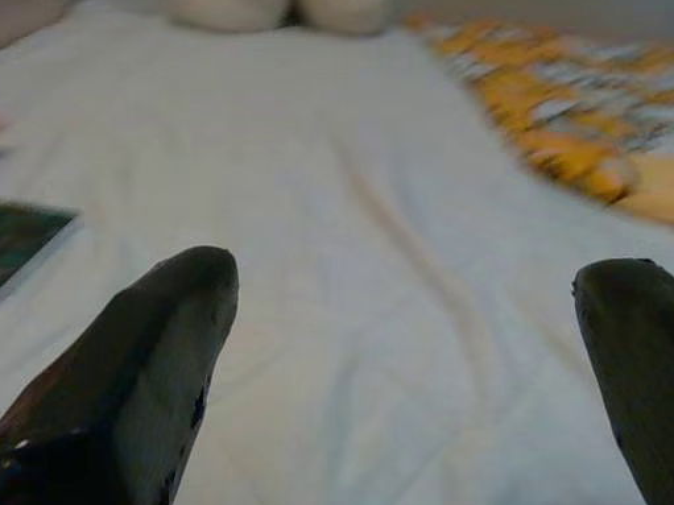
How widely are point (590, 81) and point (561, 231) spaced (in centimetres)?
61.0

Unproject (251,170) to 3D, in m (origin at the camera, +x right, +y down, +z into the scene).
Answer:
(-0.093, -0.089, 0.588)

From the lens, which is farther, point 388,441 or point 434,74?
point 434,74

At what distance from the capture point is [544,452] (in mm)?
319

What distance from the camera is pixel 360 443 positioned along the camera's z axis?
31.9cm

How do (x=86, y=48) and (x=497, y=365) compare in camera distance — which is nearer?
(x=497, y=365)

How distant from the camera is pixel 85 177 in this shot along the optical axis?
1.792 feet

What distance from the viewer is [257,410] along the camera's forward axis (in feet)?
1.07

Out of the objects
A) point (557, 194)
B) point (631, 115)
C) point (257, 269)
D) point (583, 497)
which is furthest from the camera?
point (631, 115)

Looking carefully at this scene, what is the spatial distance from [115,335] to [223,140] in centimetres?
60.6

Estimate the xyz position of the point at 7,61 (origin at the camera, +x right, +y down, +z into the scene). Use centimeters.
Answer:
(-52.4, -30.5, 87.1)

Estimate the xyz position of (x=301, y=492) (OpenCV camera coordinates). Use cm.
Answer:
(-1.9, 13.1, 29.8)

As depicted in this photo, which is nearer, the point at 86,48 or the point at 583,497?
the point at 583,497

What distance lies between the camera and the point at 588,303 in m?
0.10

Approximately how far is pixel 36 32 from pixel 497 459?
3.579ft

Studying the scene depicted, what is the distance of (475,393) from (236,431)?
151mm

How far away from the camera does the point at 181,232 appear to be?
18.61 inches

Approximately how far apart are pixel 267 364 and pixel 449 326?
0.445ft

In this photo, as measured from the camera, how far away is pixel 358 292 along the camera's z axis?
42.3 cm

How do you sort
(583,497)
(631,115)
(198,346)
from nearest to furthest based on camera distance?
(198,346) < (583,497) < (631,115)

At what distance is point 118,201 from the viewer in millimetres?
510

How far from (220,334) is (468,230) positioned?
0.44 meters

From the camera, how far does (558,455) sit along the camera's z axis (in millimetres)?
319
